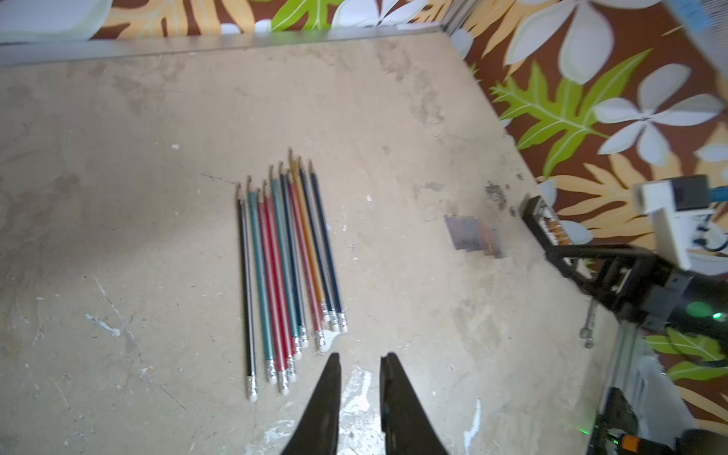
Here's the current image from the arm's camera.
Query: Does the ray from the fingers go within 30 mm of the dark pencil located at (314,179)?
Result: No.
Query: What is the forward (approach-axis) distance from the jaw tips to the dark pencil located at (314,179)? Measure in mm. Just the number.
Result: 230
